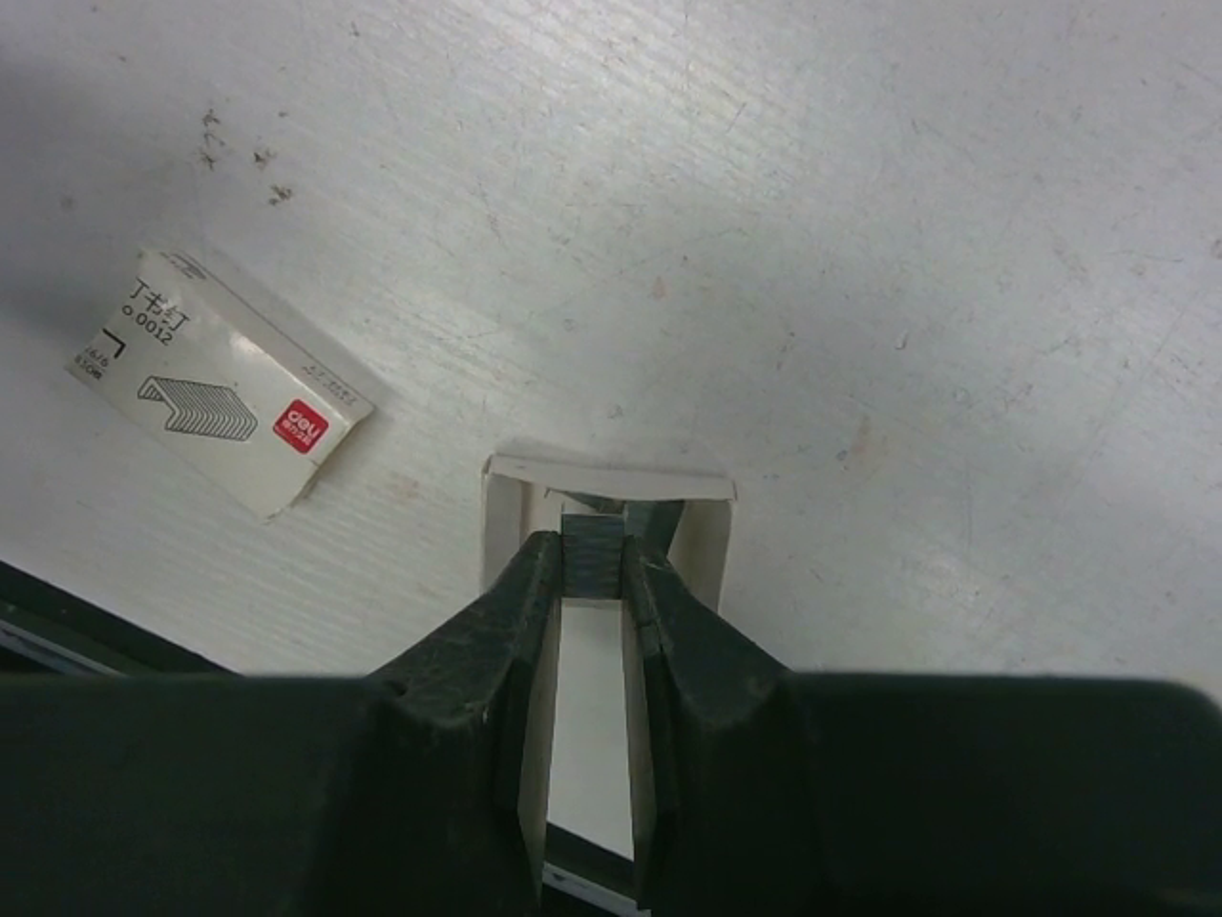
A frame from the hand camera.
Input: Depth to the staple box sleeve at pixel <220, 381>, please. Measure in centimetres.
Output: 14.6
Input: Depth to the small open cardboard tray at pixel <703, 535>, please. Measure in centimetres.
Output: 16.6
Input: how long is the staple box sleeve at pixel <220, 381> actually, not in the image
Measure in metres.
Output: 0.048
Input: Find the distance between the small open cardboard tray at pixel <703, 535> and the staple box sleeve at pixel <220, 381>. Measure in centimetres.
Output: 10.4
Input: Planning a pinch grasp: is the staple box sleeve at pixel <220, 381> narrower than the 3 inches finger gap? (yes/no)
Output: Yes
